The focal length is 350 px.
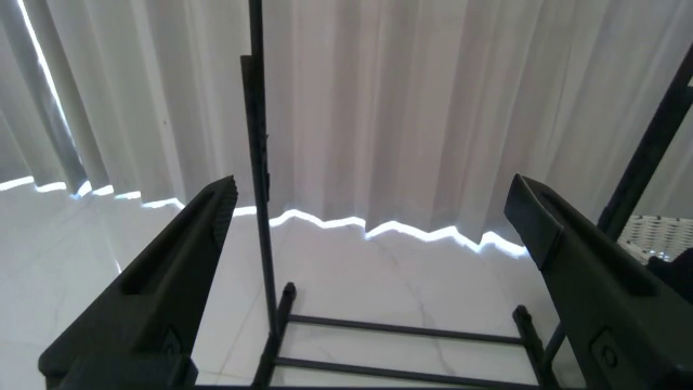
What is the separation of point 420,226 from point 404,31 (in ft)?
2.377

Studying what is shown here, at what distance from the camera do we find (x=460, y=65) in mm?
1121

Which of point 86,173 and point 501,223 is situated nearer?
point 501,223

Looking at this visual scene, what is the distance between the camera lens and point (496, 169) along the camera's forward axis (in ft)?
4.070

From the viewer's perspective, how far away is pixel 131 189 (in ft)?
4.966

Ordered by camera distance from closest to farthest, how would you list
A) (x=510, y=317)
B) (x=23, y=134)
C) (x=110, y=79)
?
1. (x=510, y=317)
2. (x=110, y=79)
3. (x=23, y=134)

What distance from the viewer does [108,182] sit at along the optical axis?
5.067 ft

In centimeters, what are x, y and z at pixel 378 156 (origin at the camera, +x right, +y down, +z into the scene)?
(12.1, -14.8, 129.3)

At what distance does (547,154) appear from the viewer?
120.7 cm

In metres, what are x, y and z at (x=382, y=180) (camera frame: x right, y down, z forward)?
(0.143, -0.063, 1.346)

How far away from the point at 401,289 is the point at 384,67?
0.737 meters

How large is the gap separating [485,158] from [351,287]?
2.144 ft

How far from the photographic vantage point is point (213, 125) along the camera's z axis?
1319 mm

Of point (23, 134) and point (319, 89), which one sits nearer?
point (319, 89)

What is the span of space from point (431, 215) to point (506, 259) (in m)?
0.321

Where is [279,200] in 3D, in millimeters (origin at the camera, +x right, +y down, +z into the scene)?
(-268, 17, 1440)

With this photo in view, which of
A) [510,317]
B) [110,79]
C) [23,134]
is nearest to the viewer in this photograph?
[510,317]

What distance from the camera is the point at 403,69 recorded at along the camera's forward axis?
3.782 ft

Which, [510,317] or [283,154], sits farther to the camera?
[283,154]

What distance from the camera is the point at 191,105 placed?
51.22 inches

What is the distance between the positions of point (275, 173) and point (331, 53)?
0.503 m

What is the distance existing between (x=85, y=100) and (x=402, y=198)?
4.212ft

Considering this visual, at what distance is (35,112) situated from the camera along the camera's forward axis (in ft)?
4.529
